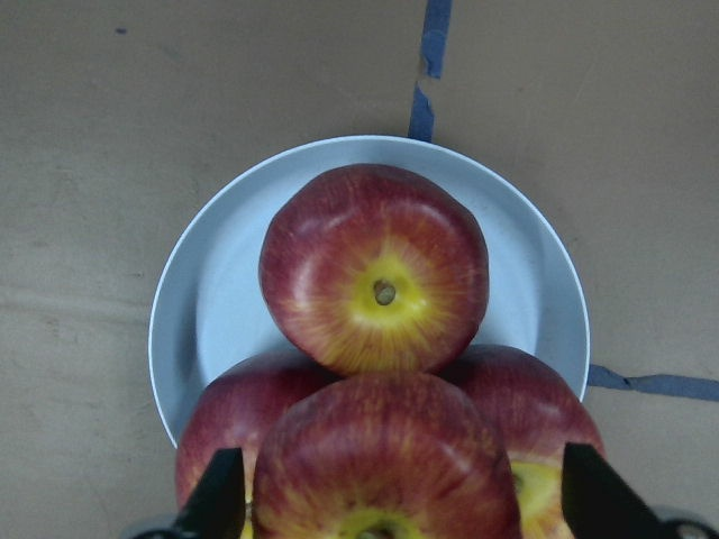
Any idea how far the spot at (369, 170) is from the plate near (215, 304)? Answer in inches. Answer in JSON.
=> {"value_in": 3.7}
